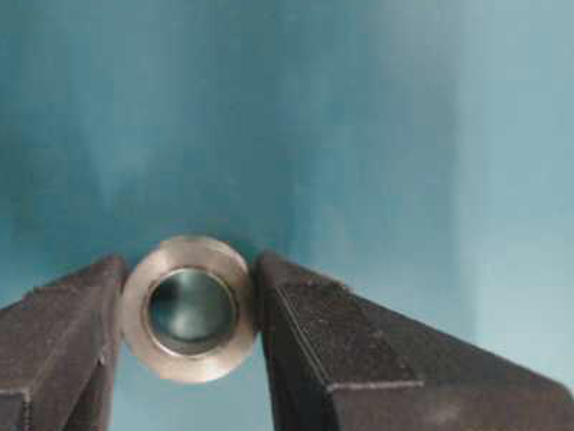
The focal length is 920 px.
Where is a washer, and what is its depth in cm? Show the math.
Location: (191, 310)
Opposite edges: (182, 235), (192, 382)
Apparent size = sqrt((192 - 182)**2 + (382 - 235)**2) = 147 px
True size ~ 2.5 cm
Depth = focal length * true size / apparent size = 920 * 2.5 / 147 = 15.6 cm
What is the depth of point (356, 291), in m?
0.168
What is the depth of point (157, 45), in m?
0.161
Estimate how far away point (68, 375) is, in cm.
11.3
